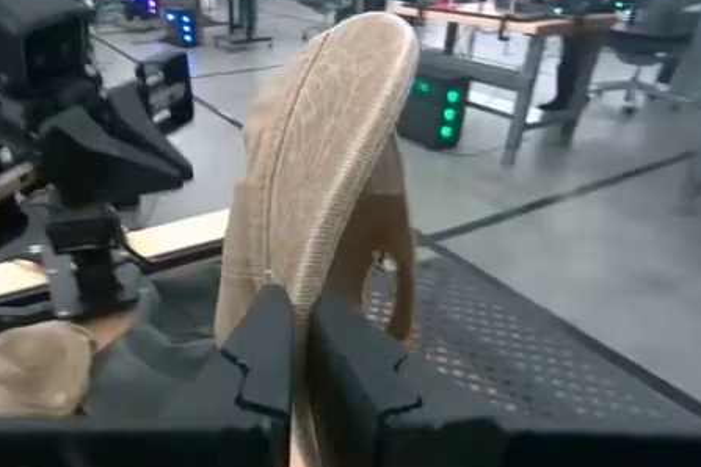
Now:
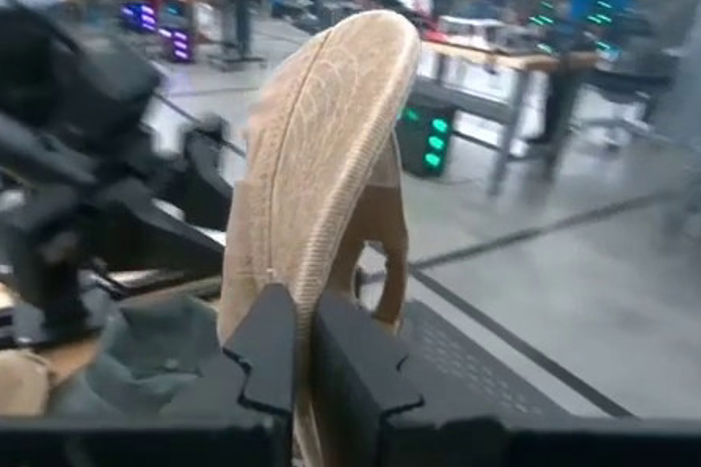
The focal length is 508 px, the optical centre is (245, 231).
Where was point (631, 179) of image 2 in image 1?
[650, 141]
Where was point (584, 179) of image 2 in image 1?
[601, 143]
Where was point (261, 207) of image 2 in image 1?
moved
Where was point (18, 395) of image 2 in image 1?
[63, 362]
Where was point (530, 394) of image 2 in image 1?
[552, 337]
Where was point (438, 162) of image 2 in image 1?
[452, 133]
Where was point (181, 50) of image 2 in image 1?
[186, 34]
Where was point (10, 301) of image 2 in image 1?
[45, 279]
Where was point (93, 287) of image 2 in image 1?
[124, 262]
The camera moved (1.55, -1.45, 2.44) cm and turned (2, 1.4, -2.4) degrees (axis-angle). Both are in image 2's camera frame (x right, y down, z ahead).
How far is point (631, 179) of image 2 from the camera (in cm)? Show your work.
In image 1: (650, 141)
Lens distortion: small
With the camera's turn undone = (650, 141) rotated by (-2, -1.4, 2.4) degrees = (631, 177)
Parallax in y = 177 - 179 = -2 px, too small to triangulate
Depth ≈ 346.9 cm
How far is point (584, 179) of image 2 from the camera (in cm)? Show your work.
In image 1: (601, 143)
Lens distortion: small
With the camera's turn undone = (601, 143) rotated by (-2, -1.4, 2.4) degrees = (584, 177)
Parallax in y = 177 - 179 = -2 px, too small to triangulate
Depth ≈ 344.0 cm
